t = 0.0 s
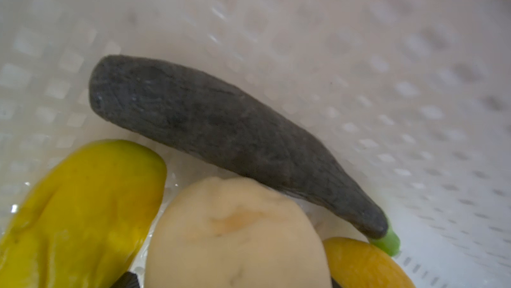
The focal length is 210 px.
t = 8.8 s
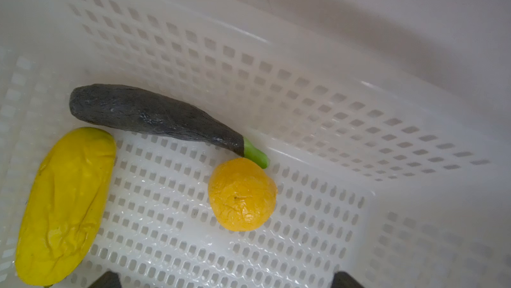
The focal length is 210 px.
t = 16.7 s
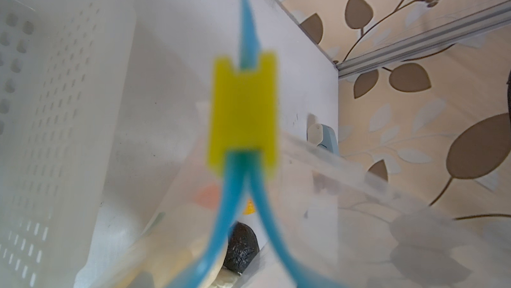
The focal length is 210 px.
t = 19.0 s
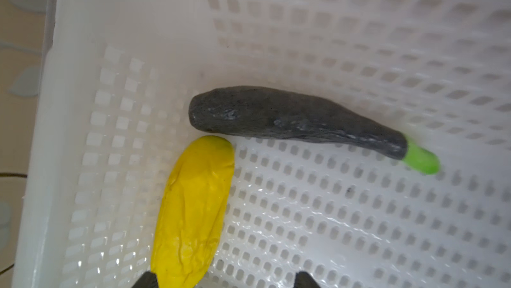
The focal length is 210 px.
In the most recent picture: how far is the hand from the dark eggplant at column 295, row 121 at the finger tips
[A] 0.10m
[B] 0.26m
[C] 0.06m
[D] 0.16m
[A]
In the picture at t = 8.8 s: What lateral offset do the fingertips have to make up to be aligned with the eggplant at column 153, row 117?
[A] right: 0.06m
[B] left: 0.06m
[B]
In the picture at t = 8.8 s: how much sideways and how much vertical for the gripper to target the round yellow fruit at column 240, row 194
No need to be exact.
right: 0.01m, up: 0.00m
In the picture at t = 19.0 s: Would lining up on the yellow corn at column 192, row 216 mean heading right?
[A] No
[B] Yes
[A]
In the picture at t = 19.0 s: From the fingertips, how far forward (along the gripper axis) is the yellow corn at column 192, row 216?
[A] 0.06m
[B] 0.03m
[A]
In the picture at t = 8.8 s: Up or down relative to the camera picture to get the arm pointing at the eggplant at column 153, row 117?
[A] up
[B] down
[A]
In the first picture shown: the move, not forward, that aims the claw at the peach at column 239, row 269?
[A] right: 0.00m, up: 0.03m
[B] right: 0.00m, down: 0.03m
[A]
